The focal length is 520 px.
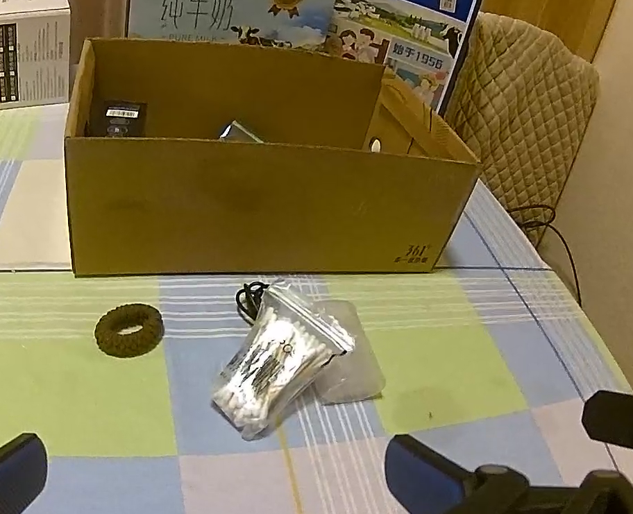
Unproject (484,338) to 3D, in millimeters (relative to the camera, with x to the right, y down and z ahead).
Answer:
(159, 72, 458)

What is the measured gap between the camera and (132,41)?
1.525ft

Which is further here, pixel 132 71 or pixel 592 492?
pixel 132 71

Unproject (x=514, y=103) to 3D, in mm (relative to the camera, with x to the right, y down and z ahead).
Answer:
(394, -301, 918)

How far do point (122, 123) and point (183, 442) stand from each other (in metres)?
0.285

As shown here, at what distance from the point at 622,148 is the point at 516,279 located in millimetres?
614

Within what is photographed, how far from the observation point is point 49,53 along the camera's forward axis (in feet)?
1.759

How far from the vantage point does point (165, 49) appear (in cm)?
48.2

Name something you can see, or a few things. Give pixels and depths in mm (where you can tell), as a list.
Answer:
- hair tie (127, 332)
- cardboard box (271, 204): 391 mm
- cotton-swab bag (271, 358): 330 mm

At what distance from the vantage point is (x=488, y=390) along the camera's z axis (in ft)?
1.351

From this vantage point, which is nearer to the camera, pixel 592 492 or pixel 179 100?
pixel 592 492

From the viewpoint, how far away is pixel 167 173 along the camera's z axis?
13.51 inches

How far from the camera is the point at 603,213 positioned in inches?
38.52

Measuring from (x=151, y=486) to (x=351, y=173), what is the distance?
0.866ft

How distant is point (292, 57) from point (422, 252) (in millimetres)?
251

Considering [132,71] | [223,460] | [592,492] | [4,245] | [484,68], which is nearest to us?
[592,492]

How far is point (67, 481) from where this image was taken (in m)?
0.260

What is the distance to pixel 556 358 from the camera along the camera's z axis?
0.469 meters
